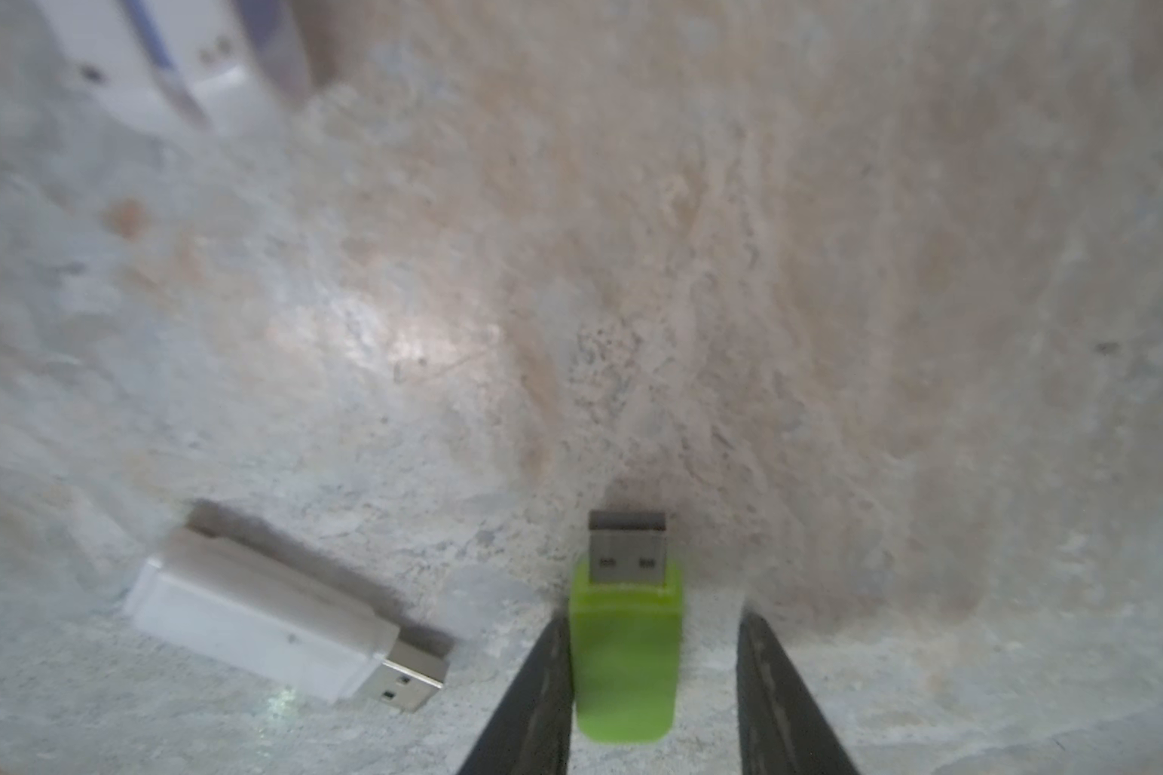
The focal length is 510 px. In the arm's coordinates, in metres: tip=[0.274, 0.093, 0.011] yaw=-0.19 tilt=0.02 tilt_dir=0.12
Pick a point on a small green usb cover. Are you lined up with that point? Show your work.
Small green usb cover: pixel (628, 581)
Going straight down, the gripper lands at: (658, 640)
Offset right in the picture: about -0.006 m
Offset up in the picture: about 0.019 m
Picture right, in the arm's axes = (cos(yaw), sin(yaw)) = (cos(-0.19), sin(-0.19)) = (0.982, -0.189)
Picture up, in the arm's axes = (-sin(yaw), cos(yaw)) = (0.189, 0.982)
Move = offset right * picture right + offset up * picture up = -0.006 * (0.982, -0.189) + 0.019 * (0.189, 0.982) = (-0.002, 0.020) m
Target = tip + move = (0.274, 0.093) + (-0.002, 0.020) = (0.272, 0.113) m
Distance to move = sqrt((-0.002)^2 + 0.020^2) = 0.02010 m
Lined up (within 0.02 m)? 0.02010 >= 0.02, so no
